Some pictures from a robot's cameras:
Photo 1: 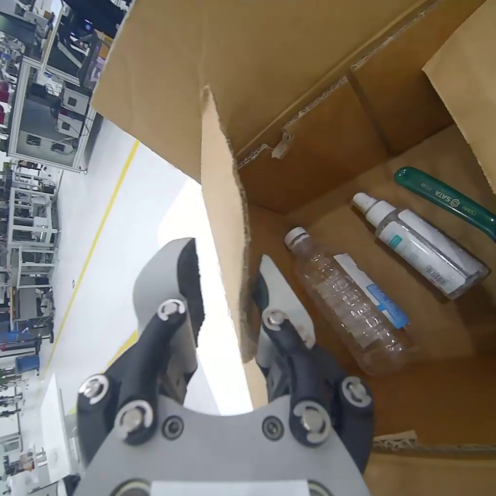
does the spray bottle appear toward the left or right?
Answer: Right.
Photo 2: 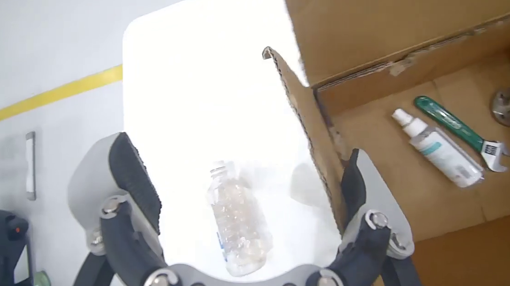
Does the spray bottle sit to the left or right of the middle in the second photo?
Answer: Right.
